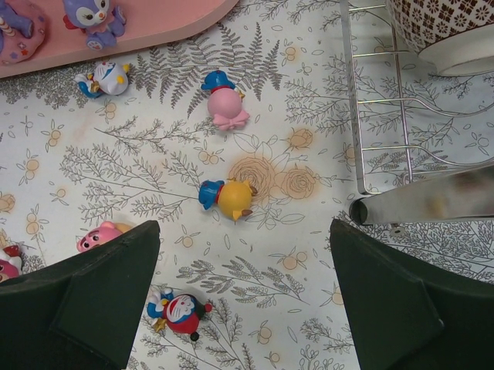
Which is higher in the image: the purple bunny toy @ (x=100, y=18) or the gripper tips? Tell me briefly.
In the image, the purple bunny toy @ (x=100, y=18) appears higher than the gripper tips.
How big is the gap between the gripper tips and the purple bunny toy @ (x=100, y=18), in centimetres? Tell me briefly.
Around 20.5 cm, I'd say.
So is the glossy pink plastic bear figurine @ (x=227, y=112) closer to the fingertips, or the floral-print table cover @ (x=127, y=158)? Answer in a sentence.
It's the glossy pink plastic bear figurine.
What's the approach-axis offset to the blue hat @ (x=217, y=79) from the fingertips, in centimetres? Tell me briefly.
About 15.6 cm along the axis.
